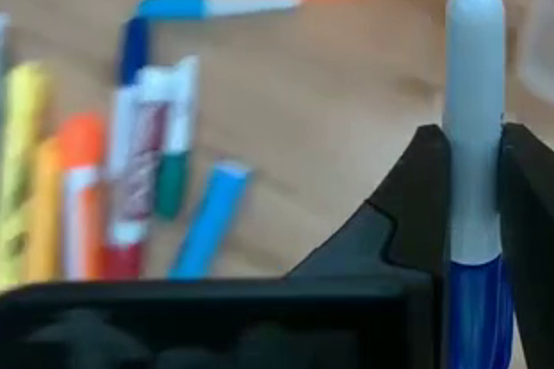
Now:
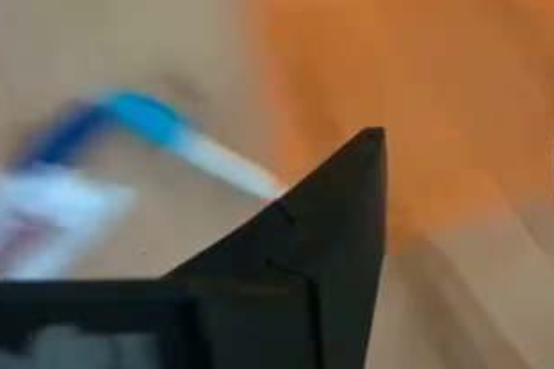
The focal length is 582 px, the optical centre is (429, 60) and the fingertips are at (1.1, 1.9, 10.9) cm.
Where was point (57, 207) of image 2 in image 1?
[162, 90]
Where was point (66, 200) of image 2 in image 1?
[163, 83]
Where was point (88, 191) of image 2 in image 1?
[170, 72]
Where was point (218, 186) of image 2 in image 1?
[250, 20]
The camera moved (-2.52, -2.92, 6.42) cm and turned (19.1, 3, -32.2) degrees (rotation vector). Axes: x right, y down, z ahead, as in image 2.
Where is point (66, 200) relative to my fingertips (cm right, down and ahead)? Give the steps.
Same point in image 1: (163, 83)
Lens distortion: small
With the camera's turn undone = (163, 83) rotated by (-19.1, -3, 32.2) degrees = (95, 112)
Parallax in y = 112 - 200 = -88 px
Pixels from centre = 112 - 60 = 52 px
Depth = (focal length * move down - pixels from centre * move ahead) / parallax = (582 * (-2.92) - 52 * 6.42) / (-88) = (-1699.44 - 333.84) / (-88) = -2033.28 / (-88) = 23.1 cm
Right of the camera ≈ -14.6 cm
Down from the camera ≈ 5.6 cm
From the fingertips = (right, down, depth) - fingertips = (-14.6, 5.6, 23.1) - (1.1, 1.9, 10.9) = (-15.7, 3.7, 12.2) cm
Between the fingers? no
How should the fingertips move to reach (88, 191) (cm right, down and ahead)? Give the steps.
Same point in image 1: (170, 72)
Lens distortion: small
With the camera's turn undone = (170, 72) rotated by (-19.1, -3, 32.2) degrees = (109, 106)
Parallax in y = 106 - 191 = -85 px
Pixels from centre = 106 - 60 = 46 px
Depth = (focal length * move down - pixels from centre * move ahead) / parallax = (582 * (-2.92) - 46 * 6.42) / (-85) = (-1699.44 - 295.32) / (-85) = -1994.76 / (-85) = 23.5 cm
Right of the camera = (x - centre x) * depth / focal length = (88 - 429) * 23.5 / 582 = -13.8 cm
Down from the camera = (y - centre y) * depth / focal length = (191 - 60) * 23.5 / 582 = 5.3 cm
From the fingertips = (right, down, depth) - fingertips = (-13.8, 5.3, 23.5) - (1.1, 1.9, 10.9) = (-14.9, 3.4, 12.6) cm
Between the fingers? no
